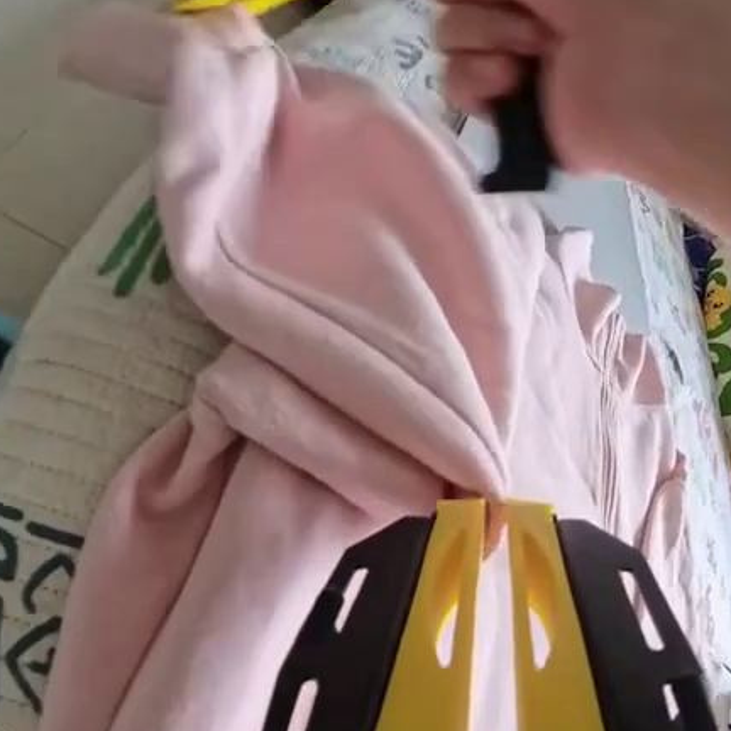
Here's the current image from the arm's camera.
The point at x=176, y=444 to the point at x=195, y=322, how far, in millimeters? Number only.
64

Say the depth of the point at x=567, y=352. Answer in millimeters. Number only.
447

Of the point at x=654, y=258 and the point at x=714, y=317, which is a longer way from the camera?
point at x=714, y=317

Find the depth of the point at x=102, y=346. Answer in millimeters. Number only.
212

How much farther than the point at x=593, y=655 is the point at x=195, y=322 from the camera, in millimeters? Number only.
174

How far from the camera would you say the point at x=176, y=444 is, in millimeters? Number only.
201

